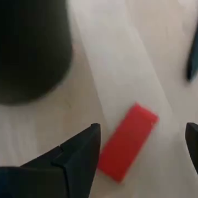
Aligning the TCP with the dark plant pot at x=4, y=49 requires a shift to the left.
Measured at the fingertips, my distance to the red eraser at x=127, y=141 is 1.2 centimetres.
